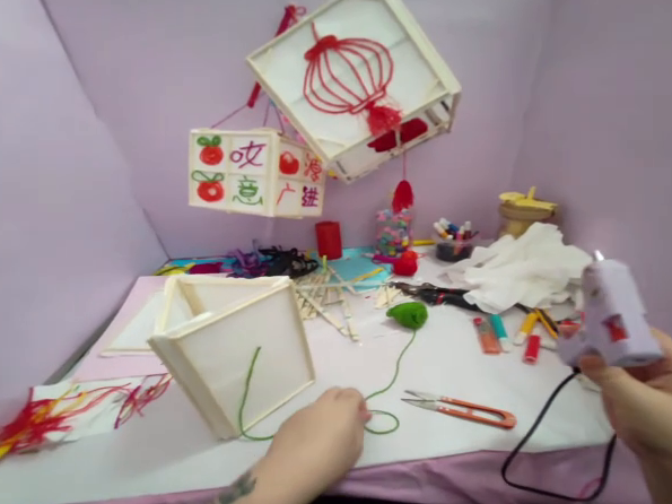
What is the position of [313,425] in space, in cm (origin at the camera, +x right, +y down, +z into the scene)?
(-1.9, 19.3, 27.6)

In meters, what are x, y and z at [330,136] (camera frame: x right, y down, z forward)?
(-0.005, -0.192, 0.483)

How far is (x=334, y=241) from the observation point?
2.564 feet

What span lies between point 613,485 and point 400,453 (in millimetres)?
209

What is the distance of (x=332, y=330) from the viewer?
52.2 cm

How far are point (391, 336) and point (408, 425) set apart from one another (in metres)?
0.172

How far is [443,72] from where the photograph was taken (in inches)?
17.81

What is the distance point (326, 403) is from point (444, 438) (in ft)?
0.447

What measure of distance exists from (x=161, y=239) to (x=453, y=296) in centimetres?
66.6

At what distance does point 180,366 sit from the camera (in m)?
0.283

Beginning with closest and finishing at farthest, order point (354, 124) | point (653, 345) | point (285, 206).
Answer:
point (653, 345) → point (354, 124) → point (285, 206)

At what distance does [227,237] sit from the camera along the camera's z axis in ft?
2.753

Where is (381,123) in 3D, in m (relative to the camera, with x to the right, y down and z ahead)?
(0.057, -0.205, 0.461)

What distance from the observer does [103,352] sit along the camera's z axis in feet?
1.648

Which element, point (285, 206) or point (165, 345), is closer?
point (165, 345)

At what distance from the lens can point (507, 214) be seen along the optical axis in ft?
2.088

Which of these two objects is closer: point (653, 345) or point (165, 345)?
point (653, 345)

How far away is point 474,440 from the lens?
0.317 metres

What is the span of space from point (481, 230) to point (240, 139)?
0.511m

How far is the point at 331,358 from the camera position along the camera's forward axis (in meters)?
0.459

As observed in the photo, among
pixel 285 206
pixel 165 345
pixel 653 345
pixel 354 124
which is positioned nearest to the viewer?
pixel 653 345

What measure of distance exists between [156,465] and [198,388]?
0.153 metres
